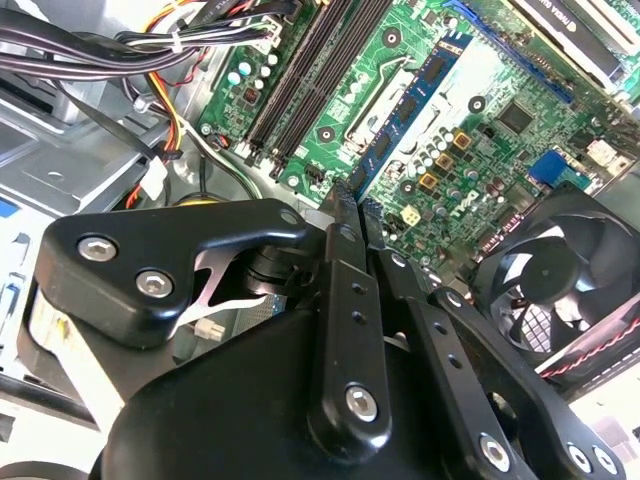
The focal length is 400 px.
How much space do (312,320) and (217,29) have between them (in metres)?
0.171

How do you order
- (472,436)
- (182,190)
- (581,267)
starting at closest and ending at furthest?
1. (472,436)
2. (581,267)
3. (182,190)

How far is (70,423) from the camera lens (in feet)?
0.659

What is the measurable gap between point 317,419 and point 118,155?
0.628 ft

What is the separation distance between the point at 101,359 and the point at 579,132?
0.318m

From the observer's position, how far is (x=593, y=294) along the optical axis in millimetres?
201

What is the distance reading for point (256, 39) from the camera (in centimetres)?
21.6

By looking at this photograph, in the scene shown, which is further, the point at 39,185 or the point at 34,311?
the point at 39,185

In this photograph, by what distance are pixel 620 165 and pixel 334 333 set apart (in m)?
0.274

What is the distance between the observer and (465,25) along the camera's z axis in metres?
0.244

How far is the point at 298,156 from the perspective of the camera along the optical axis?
0.291m

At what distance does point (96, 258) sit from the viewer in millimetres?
71

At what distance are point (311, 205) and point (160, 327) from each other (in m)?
0.254

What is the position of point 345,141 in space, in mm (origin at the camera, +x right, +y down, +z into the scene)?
(19, -68, 280)

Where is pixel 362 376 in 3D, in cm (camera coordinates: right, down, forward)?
(0.8, 2.4, 6.8)

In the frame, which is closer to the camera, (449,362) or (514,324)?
(449,362)

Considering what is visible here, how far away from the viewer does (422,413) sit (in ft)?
0.245

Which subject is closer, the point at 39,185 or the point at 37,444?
the point at 39,185

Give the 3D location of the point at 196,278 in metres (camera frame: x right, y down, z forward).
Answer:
(-0.029, 0.010, 0.094)

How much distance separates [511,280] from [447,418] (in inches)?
8.28

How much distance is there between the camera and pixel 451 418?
0.068 metres

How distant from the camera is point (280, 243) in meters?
0.107

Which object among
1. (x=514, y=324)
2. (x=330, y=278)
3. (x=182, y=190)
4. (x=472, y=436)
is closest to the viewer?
(x=472, y=436)
